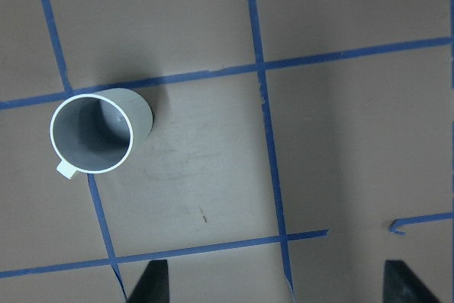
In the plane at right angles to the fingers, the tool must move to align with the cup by 20 cm left and 4 cm up.
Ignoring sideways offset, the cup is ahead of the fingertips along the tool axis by 30 cm.
